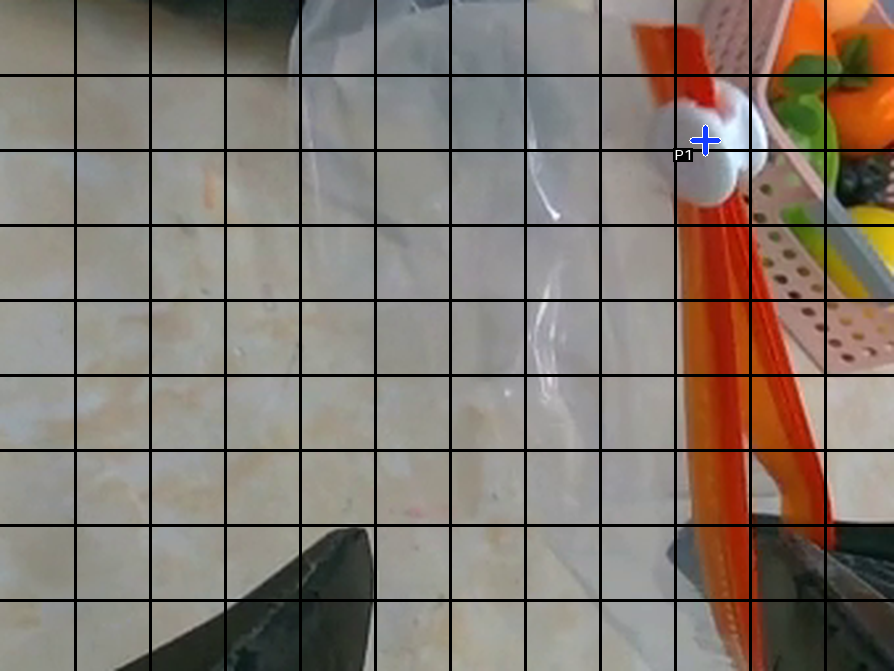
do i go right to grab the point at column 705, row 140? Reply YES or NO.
YES
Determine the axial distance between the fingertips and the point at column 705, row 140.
The along-axis distance from the fingertips to the point at column 705, row 140 works out to 0.043 m.
